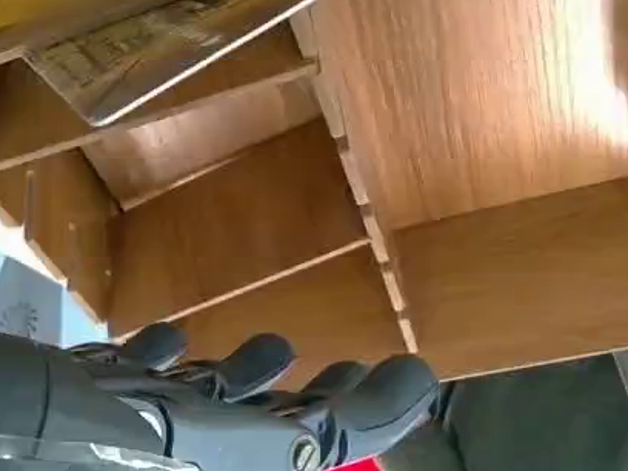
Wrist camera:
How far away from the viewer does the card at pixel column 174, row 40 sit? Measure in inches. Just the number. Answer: 5.1
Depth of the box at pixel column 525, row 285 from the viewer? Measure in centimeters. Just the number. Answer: 24.8
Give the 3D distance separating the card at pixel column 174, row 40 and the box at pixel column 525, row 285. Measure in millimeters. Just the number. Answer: 168
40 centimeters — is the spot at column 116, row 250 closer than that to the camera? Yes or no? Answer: yes
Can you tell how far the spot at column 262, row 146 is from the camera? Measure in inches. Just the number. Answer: 9.2
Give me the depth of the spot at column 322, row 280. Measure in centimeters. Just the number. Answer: 27.0
